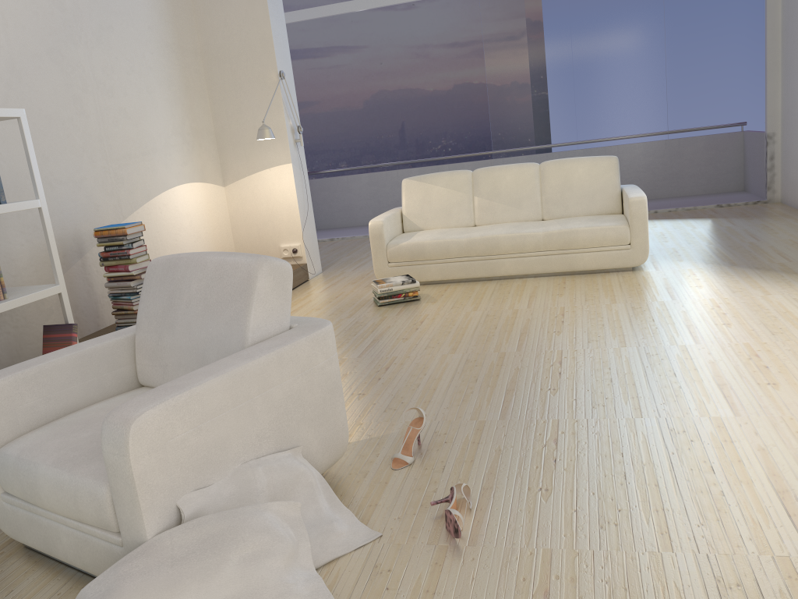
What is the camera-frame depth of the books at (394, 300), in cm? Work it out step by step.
Opposite edges: (374, 302), (419, 299)
True size parallel to the image plane ≈ 34.4 cm
Apparent size = √((419 - 374)² + (302 - 299)²) = 45 px
Focal length ≈ 690 px
Depth = focal length · true size / apparent size = 690 · 34.4 / 45 = 527.5 cm
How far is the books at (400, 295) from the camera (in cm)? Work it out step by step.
Opposite edges: (376, 298), (418, 292)
True size parallel to the image plane ≈ 32.7 cm
Apparent size = √((418 - 376)² + (298 - 292)²) = 42 px
Depth = focal length · true size / apparent size = 690 · 32.7 / 42 = 537.2 cm
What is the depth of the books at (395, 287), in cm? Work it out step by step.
Opposite edges: (371, 287), (419, 283)
True size parallel to the image plane ≈ 36.2 cm
Apparent size = √((419 - 371)² + (287 - 283)²) = 48 px
Depth = focal length · true size / apparent size = 690 · 36.2 / 48 = 520.4 cm
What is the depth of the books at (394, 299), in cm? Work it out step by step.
Opposite edges: (374, 301), (420, 298)
True size parallel to the image plane ≈ 34.8 cm
Apparent size = √((420 - 374)² + (301 - 298)²) = 46 px
Depth = focal length · true size / apparent size = 690 · 34.8 / 46 = 522.0 cm
